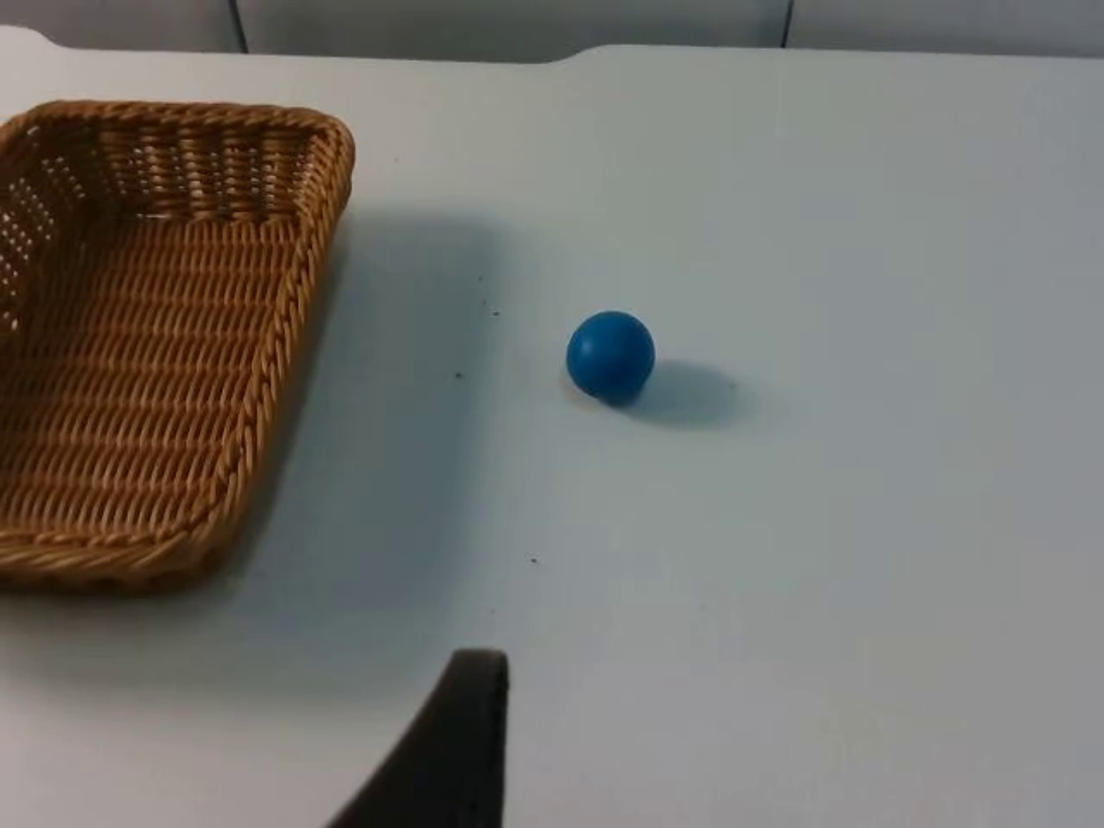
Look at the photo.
A grasp on the ball at 611,349 requires a jaw opening of about 1.6 inches.
The basket at 166,228 sits 23.7 inches from the camera.
The depth of the ball at 611,349 is 19.6 inches.
